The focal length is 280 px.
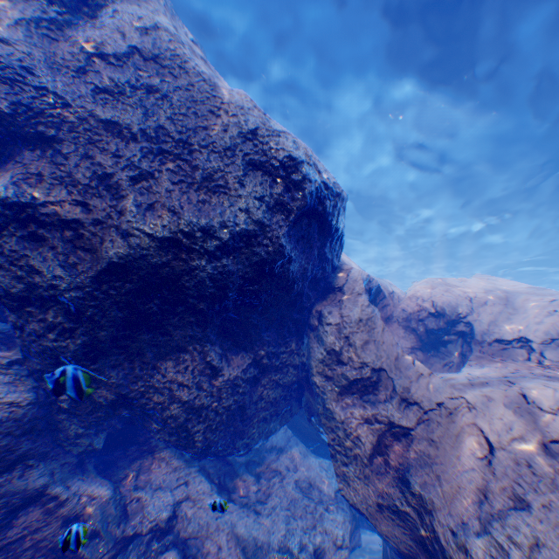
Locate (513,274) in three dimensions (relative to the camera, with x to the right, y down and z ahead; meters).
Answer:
(17.82, -0.37, 21.31)

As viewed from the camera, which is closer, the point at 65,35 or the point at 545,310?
the point at 65,35

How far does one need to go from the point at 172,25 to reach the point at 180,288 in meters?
3.93

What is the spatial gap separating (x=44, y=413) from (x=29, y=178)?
9.77 ft

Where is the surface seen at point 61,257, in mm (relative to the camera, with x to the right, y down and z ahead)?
(-2433, -249, 3121)

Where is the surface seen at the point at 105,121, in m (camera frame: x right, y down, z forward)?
(-2.15, -1.94, 3.44)

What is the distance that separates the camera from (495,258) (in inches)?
758

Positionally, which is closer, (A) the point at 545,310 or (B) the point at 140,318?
(B) the point at 140,318

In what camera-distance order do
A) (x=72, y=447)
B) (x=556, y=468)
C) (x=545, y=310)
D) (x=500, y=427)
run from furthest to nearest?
(x=545, y=310), (x=72, y=447), (x=500, y=427), (x=556, y=468)

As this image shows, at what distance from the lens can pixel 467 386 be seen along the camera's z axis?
162 inches

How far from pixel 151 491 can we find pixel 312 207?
16.9 ft

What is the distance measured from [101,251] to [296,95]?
9.69 meters

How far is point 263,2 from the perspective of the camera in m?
7.55

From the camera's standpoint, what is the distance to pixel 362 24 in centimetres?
761

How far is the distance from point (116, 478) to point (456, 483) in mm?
5020

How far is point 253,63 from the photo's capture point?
9.23m

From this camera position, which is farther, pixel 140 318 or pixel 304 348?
pixel 304 348

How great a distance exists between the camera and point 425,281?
7094 millimetres

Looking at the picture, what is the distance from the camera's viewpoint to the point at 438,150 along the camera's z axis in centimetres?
1125

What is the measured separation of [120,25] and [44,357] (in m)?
4.49

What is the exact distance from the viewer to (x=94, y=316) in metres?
3.41

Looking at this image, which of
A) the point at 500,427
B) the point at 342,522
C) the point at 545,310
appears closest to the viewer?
the point at 500,427

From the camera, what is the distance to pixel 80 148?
134 inches
